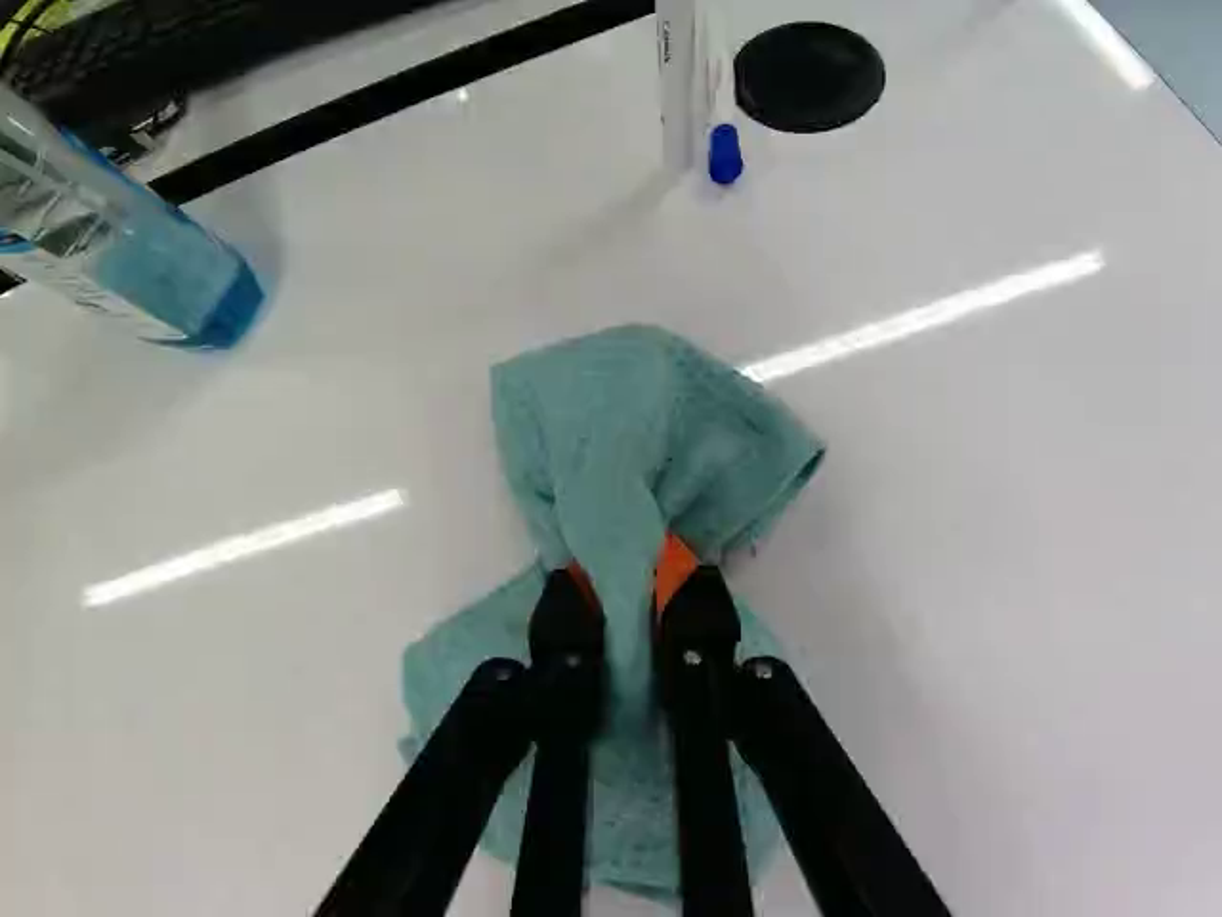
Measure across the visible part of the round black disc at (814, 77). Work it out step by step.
Actual size ≈ 8.7 cm
Endpoints: (734, 77), (884, 77)
Apparent size = 884 − 734 = 150 px
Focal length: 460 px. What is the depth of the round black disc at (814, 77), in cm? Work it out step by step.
Distance = focal length × actual size ÷ apparent size = 460 × 8.7 ÷ 150 = 26.7 cm
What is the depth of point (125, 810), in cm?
21.0
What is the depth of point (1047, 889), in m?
0.17
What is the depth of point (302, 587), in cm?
22.8
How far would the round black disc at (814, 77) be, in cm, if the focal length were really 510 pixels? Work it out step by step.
Distance = focal length × actual size ÷ apparent size = 510 × 8.7 ÷ 150 = 29.6 cm
